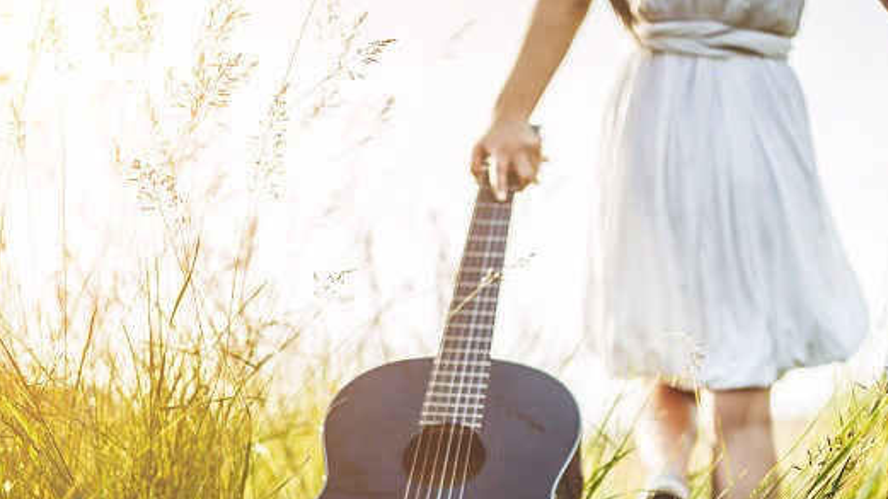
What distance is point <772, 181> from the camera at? I'd say 68.4 in.
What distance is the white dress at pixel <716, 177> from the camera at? I'd say 68.7 in.
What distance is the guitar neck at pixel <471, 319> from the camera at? I'd say 66.5 in.
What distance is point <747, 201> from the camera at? I'd say 68.1 in.
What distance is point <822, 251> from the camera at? I'd say 69.4 in.
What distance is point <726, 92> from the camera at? I'd say 68.4 in.
